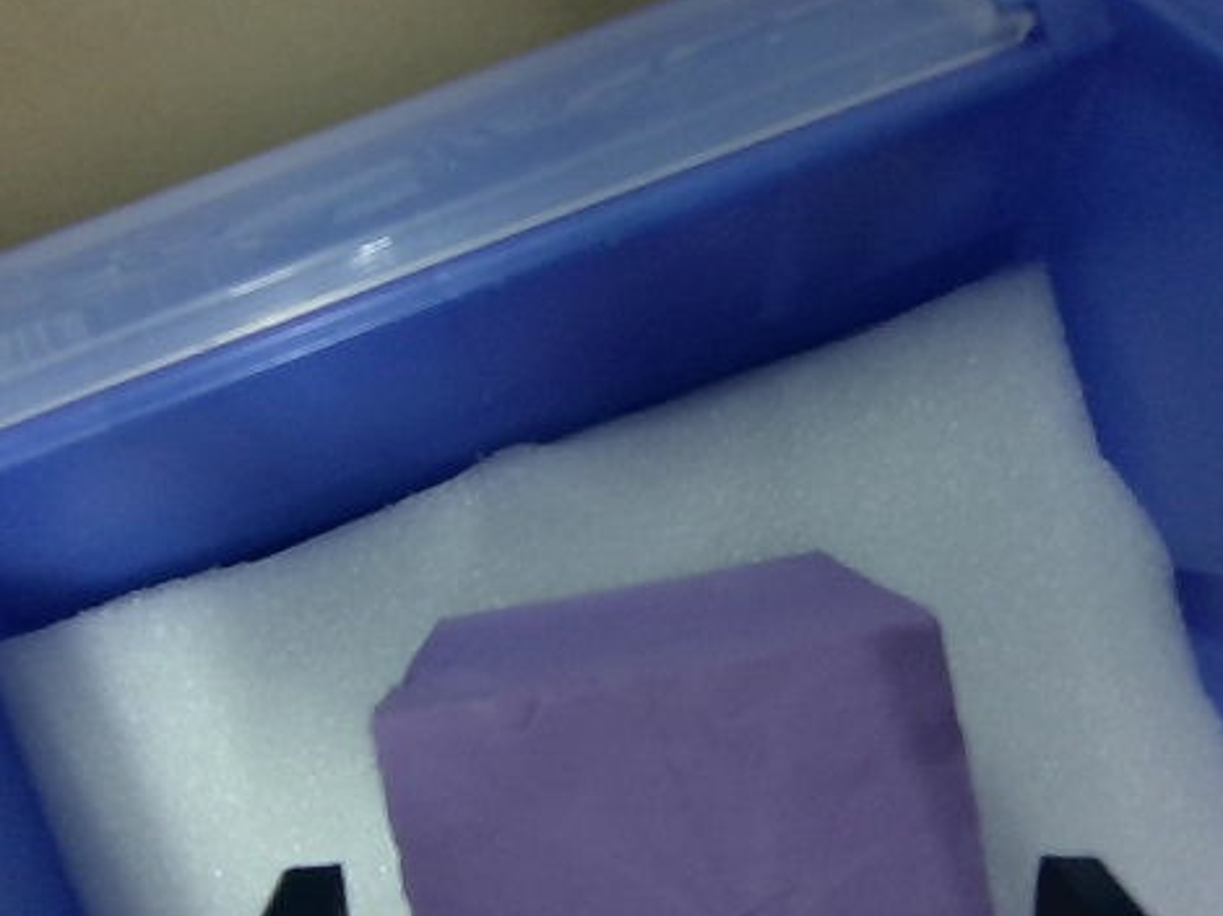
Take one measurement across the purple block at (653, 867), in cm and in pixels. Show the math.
True size ~ 5.7 cm
Opposite edges: (411, 912), (974, 809)
Size in the image = sqrt((974 - 411)**2 + (912 - 809)**2) = 572 px
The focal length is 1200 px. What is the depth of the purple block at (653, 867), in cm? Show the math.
Depth = focal length * true size / size in the image = 1200 * 5.7 / 572 = 12.0 cm
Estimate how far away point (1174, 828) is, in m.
0.18
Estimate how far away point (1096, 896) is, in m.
0.13
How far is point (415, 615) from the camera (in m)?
0.18
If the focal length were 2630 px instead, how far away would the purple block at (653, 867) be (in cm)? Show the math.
Depth = focal length * true size / size in the image = 2630 * 5.7 / 572 = 26.2 cm
